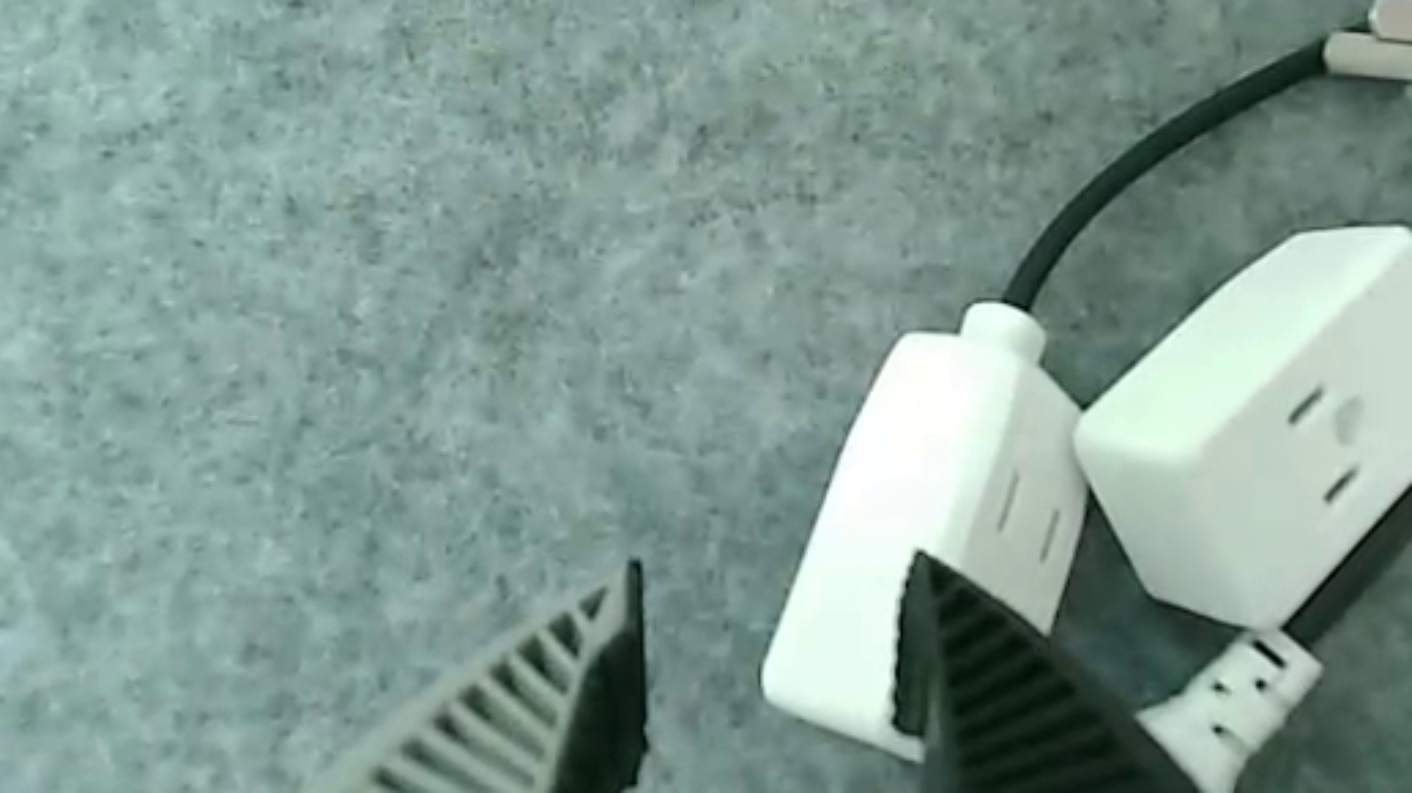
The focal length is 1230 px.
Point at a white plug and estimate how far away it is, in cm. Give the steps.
Position in the image: (1251, 447)
Endpoints: (1194, 316), (1386, 507)
Size in pixels = sqrt((1386 - 1194)^2 + (507 - 316)^2) = 271 px
True size ≈ 3.3 cm
Distance from the camera = focal length * true size / size in pixels = 1230 * 3.3 / 271 = 15.0 cm
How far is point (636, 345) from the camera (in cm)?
17.8
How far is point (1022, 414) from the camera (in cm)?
14.8
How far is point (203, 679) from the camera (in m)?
0.169
